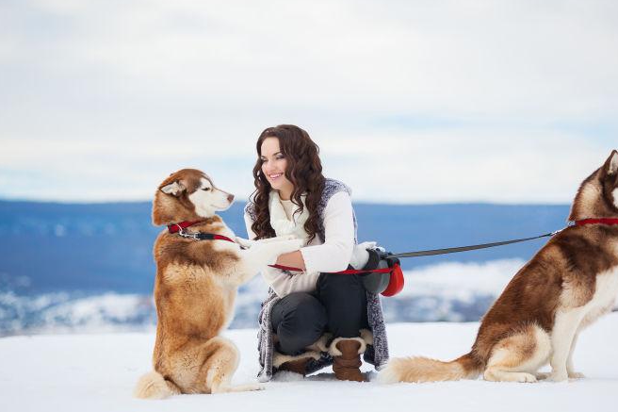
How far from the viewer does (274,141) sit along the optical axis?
12.1 ft

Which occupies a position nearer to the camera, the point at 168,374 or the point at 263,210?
the point at 168,374

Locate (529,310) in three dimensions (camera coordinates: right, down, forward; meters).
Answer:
(1.05, 0.50, 3.43)

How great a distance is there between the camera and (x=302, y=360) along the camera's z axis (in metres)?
3.84

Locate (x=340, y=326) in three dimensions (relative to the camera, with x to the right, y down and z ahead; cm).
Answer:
(16, 61, 368)

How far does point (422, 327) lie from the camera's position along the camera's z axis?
6004 mm

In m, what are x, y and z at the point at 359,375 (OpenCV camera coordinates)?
(0.26, 0.87, 3.71)

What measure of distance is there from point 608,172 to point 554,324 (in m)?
0.81

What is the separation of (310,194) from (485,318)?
1067 millimetres

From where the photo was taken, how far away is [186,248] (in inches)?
133

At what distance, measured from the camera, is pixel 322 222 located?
12.2 ft

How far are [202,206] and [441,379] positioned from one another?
142cm

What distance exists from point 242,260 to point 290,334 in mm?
505

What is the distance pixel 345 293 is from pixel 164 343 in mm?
932

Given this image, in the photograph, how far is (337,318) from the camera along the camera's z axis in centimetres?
367

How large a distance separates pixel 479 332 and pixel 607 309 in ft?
2.14

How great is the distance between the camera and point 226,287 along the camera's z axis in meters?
3.42

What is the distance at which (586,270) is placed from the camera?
3.43 meters

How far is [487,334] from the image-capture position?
11.5 feet
